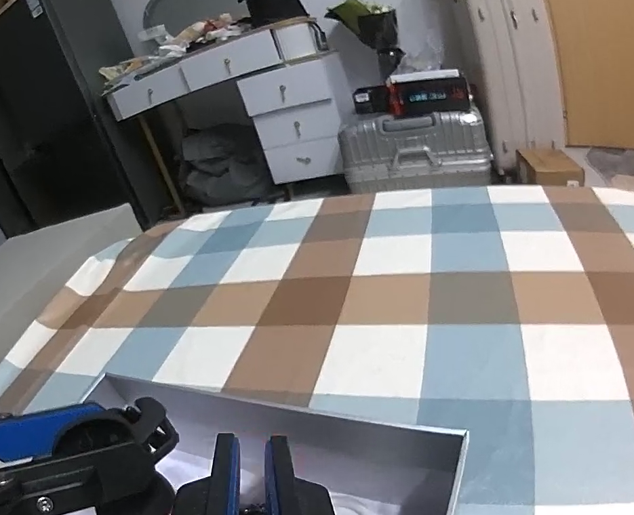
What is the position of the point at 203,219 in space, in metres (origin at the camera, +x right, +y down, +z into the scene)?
(-0.150, -0.054, 0.547)

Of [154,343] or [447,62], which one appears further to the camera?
[447,62]

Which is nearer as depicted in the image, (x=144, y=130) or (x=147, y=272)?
(x=147, y=272)

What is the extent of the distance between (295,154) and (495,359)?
150.5cm

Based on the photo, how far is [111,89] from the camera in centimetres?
163.2

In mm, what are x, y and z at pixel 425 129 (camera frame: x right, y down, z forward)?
(339, -402, 1223)

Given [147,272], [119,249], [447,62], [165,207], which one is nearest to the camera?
[147,272]

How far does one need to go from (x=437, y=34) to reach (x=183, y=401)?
1.95m

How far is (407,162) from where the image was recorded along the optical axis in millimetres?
1287

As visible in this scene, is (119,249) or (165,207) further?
(165,207)

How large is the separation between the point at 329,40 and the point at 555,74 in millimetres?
974

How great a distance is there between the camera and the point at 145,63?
5.345ft

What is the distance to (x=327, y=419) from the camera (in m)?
0.15

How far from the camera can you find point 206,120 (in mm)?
2062

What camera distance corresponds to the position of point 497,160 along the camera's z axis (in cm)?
138.9

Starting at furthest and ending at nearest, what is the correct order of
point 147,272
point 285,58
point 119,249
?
point 285,58 → point 119,249 → point 147,272

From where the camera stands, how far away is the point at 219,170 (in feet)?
6.13

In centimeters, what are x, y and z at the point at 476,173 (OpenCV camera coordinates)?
(50.8, -28.2, 125.2)

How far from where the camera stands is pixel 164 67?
152.9cm

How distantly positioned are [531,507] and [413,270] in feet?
0.69

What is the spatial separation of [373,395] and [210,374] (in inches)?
4.64

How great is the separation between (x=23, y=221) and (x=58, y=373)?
2.53 meters

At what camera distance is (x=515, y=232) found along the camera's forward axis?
351 millimetres
